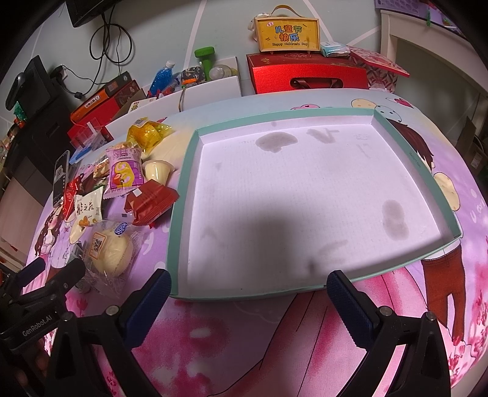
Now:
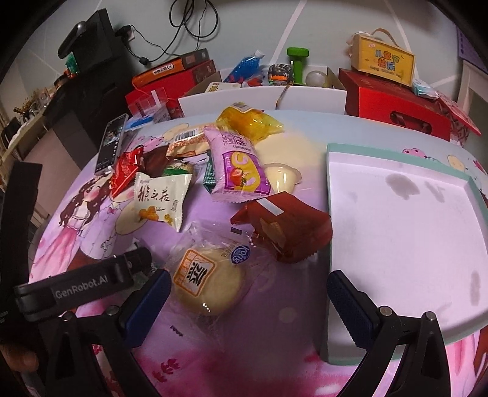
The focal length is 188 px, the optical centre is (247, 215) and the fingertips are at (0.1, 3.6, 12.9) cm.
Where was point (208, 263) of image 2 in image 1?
[102, 237]
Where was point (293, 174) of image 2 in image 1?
[163, 164]
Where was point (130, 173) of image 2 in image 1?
[72, 198]
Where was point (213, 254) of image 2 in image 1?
[106, 231]
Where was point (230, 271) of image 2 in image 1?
[116, 240]
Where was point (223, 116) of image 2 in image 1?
[129, 134]
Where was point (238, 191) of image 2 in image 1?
[121, 188]
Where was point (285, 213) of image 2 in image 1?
[142, 193]
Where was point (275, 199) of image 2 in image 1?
[142, 187]
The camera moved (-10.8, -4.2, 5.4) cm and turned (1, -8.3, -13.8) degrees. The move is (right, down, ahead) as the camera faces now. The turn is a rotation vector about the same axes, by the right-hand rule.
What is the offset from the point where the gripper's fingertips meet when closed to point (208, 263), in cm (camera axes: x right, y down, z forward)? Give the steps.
In image 1: (102, 237)
Lens distortion: too large to triangulate
Estimated depth ≈ 12.8 cm
Right of the camera = (x − centre x) × depth / focal length = (208 − 247) × 12.8 / 188 = -2.7 cm
Down from the camera = (y − centre y) × depth / focal length = (263 − 215) × 12.8 / 188 = 3.3 cm
From the fingertips = (right, down, depth) − fingertips = (-2.7, 3.3, 12.8) − (0.1, 3.6, 12.9) = (-2.8, -0.3, -0.1) cm
Between the fingers? maybe
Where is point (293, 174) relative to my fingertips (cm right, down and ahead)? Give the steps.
In image 1: (163, 164)
Lens distortion: too large to triangulate
Estimated depth ≈ 18.9 cm
Right of the camera ≈ 4.9 cm
Down from the camera ≈ -4.3 cm
From the fingertips = (right, down, depth) − fingertips = (4.9, -4.3, 18.9) − (0.1, 3.6, 12.9) = (4.8, -7.9, 6.0) cm
Between the fingers? no
